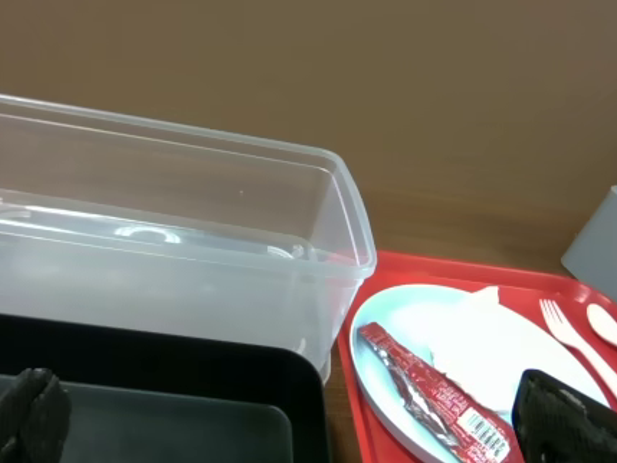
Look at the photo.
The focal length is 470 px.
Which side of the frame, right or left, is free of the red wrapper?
Left

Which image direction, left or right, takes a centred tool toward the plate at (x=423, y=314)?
Right

